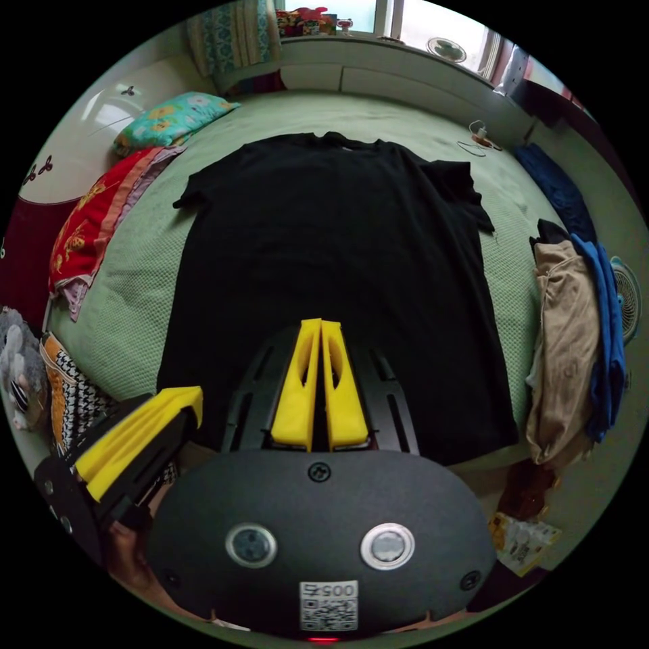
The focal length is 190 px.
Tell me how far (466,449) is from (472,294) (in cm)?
23.6

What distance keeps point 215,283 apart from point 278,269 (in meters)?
0.10

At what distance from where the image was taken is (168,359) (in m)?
0.23

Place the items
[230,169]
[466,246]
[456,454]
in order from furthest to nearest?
[230,169] > [466,246] > [456,454]

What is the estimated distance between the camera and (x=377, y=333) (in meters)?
0.24

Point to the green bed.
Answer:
[128,318]

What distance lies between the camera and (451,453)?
0.20 metres

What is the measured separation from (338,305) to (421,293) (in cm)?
12.2

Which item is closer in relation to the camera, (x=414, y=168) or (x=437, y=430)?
(x=437, y=430)

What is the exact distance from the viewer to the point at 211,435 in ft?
0.72

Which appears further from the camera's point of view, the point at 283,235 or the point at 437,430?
the point at 283,235

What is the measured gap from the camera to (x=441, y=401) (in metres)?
0.22

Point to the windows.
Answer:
[379,17]

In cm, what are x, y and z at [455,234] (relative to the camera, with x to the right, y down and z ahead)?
(22.8, -16.6, 26.5)

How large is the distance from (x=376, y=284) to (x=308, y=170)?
282 millimetres

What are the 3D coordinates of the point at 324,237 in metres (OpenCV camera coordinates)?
(-0.004, -0.137, 0.266)

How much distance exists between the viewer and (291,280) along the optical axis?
252 mm

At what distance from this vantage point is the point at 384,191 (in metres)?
0.29

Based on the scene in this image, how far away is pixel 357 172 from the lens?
0.984ft
